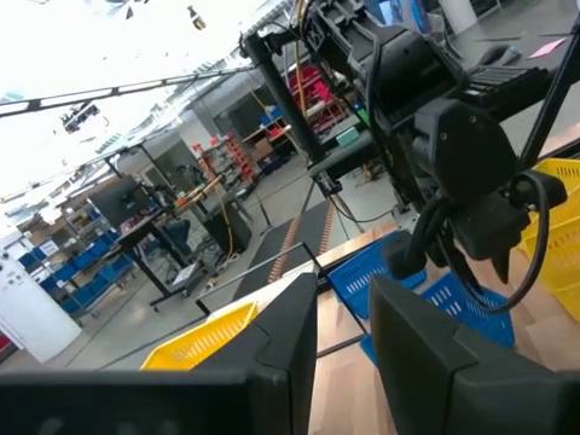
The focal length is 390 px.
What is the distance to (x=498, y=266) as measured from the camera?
40.8 cm

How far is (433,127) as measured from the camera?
0.932ft

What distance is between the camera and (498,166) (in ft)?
0.958

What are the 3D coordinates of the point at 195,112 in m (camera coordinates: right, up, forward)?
(-1.231, 1.364, 5.173)

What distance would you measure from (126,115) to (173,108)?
0.577 metres

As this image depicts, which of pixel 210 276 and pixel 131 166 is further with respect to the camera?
pixel 131 166

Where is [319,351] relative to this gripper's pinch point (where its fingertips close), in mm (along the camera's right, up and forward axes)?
(32, -192, 510)

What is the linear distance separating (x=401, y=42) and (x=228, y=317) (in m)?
0.369

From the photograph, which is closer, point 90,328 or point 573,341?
point 573,341

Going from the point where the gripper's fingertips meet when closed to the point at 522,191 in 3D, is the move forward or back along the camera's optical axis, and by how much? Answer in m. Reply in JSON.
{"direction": "forward", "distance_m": 0.240}

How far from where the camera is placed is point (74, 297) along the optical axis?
483.9cm

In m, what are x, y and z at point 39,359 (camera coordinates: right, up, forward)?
(-2.870, -1.628, 4.564)

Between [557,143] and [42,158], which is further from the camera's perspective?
[42,158]

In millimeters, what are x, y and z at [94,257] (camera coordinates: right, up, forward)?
(-2376, -494, 4861)

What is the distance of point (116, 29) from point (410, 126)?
15.792ft

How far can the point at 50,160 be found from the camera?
15.602 feet

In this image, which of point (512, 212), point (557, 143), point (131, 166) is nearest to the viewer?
point (512, 212)

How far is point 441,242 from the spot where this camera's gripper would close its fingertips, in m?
0.312

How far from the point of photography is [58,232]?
4833mm

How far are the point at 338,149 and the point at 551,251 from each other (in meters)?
0.729

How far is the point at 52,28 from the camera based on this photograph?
3785 mm

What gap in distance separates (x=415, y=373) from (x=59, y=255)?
5.523 metres

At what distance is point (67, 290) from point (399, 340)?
18.185 ft

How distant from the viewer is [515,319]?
43.8 cm

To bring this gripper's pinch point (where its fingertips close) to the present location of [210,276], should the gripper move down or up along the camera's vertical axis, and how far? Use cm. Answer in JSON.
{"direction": "down", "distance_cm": 62.9}

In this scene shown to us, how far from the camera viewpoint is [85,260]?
15.946ft

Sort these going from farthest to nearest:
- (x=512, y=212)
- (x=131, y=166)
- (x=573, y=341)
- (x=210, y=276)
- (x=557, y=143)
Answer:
(x=131, y=166)
(x=210, y=276)
(x=557, y=143)
(x=573, y=341)
(x=512, y=212)
